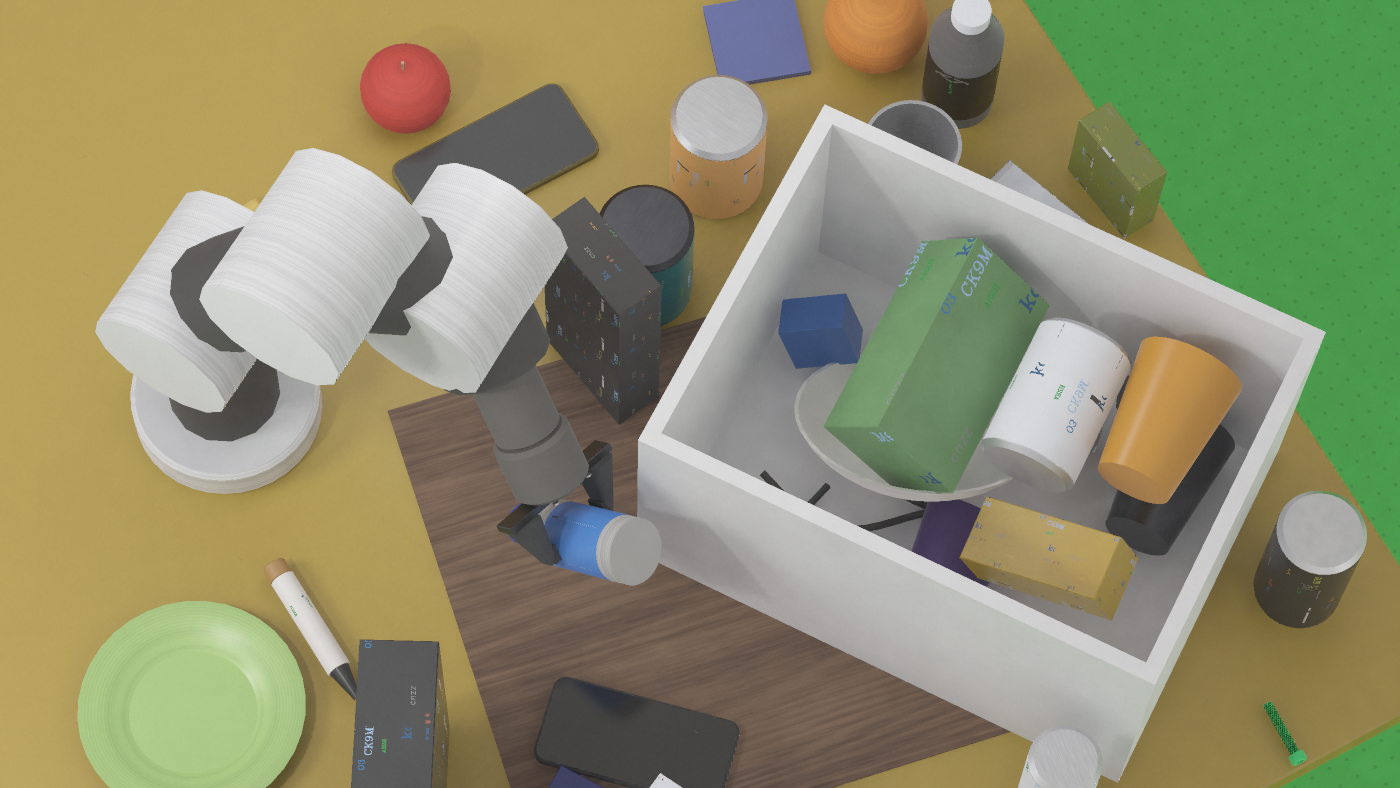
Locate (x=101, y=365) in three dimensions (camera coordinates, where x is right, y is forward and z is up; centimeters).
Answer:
(-46.1, 303.2, 2.2)

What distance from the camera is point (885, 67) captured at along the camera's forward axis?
10.191 ft

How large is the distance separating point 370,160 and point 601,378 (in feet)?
0.93

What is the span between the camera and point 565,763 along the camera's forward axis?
290.1 centimetres

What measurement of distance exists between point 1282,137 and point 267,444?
4.899ft

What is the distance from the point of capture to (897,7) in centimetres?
308.6

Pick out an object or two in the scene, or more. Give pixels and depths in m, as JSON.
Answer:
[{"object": "phone", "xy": [633, 738], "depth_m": 2.910}, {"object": "plate", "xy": [192, 701], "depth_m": 2.921}]

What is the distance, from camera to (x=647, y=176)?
10.189 feet

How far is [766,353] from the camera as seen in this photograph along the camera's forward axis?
9.979 feet

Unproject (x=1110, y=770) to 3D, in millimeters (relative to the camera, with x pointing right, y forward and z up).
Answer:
(302, 2897, -277)

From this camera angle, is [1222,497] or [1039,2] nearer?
[1222,497]

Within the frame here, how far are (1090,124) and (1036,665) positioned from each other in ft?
1.56

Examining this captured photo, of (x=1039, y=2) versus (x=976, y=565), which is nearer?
(x=976, y=565)

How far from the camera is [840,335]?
2976 mm

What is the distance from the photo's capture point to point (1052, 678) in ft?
9.16

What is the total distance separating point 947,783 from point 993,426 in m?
0.27

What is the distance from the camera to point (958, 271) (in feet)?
9.42

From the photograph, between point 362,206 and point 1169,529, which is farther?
point 1169,529
